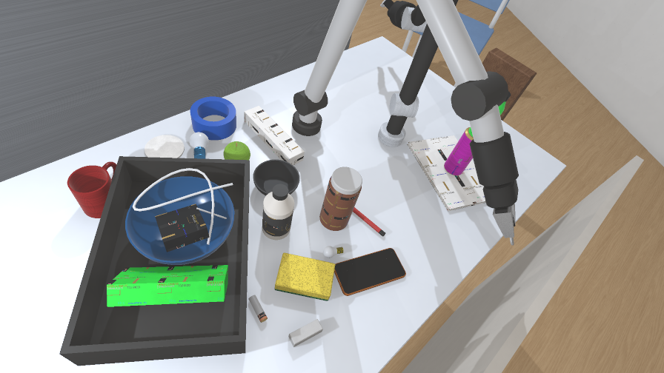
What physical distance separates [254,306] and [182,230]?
0.631 feet

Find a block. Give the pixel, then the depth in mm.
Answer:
(305, 332), 664 mm

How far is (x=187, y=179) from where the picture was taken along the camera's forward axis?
76.8cm

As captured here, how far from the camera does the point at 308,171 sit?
920 millimetres

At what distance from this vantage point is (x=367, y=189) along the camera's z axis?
0.918 meters

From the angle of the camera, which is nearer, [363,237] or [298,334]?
[298,334]

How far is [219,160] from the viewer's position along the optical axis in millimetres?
797

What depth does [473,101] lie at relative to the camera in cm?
56.1

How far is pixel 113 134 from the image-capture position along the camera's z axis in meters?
1.047

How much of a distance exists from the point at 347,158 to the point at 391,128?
0.485ft

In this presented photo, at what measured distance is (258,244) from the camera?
30.51 inches

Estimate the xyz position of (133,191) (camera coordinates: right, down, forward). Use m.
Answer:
(-0.426, 0.010, 0.796)

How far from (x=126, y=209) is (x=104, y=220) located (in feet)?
0.334

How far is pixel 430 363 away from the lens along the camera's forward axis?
1.033 metres

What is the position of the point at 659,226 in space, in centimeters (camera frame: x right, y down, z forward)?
(189.1, 23.3, 214.4)

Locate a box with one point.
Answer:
(273, 135)

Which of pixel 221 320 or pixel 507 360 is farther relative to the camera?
pixel 221 320

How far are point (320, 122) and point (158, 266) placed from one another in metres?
0.522

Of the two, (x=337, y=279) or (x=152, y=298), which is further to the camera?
(x=337, y=279)
